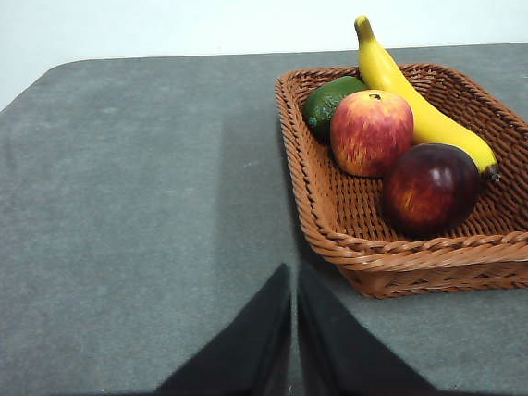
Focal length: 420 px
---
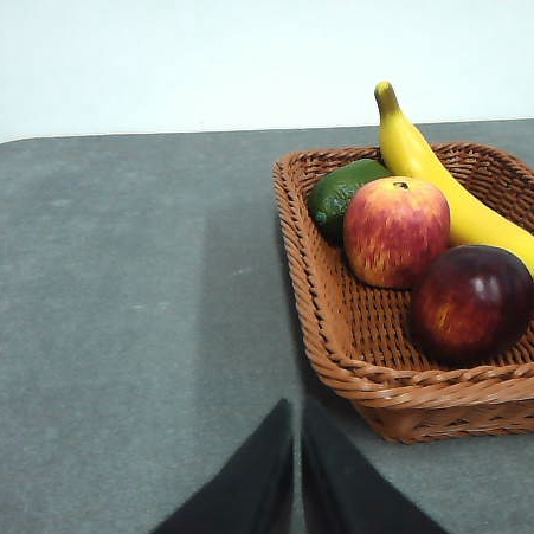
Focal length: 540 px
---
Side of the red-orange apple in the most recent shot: right.
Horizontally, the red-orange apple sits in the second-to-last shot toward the right.
